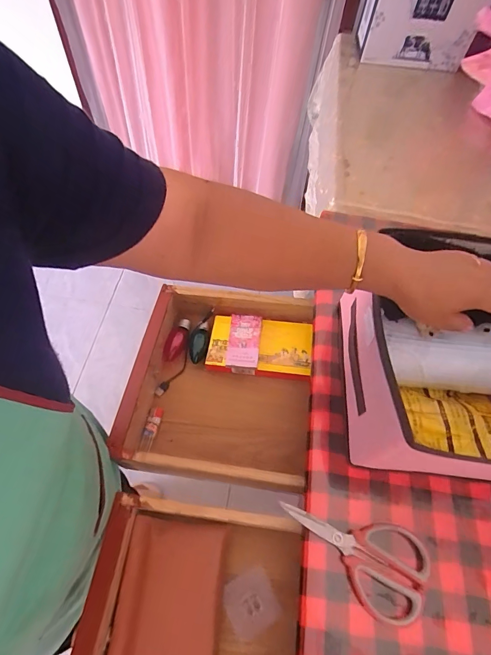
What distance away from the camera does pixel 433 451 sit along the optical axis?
0.303m

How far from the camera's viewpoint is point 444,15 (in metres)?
0.841

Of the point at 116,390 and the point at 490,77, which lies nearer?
the point at 490,77

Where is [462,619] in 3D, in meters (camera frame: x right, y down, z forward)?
(0.220, 0.297, 0.365)

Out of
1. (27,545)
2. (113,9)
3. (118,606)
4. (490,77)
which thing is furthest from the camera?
(113,9)

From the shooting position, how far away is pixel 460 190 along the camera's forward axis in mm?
819

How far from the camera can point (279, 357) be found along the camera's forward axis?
0.607 metres

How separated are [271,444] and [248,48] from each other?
1109mm

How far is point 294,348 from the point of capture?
2.009 feet

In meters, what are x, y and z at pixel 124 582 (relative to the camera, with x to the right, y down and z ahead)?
(-0.150, 0.314, 0.442)

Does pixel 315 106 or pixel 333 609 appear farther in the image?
pixel 315 106

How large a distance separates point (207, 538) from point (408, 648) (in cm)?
24.4

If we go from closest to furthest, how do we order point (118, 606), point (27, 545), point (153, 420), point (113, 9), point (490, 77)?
point (27, 545)
point (118, 606)
point (153, 420)
point (490, 77)
point (113, 9)

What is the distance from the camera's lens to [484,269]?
0.335m

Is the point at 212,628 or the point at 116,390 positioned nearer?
the point at 212,628

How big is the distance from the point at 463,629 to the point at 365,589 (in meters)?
0.100

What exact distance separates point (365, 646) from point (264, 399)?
12.96 inches

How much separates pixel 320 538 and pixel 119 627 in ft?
0.862

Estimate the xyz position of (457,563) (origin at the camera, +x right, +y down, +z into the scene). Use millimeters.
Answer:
(231, 257, 391)

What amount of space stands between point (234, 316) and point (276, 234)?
35.0cm

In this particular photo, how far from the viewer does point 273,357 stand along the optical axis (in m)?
0.608

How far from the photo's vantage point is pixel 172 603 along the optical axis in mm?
437

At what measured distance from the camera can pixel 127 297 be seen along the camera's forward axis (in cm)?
142.5
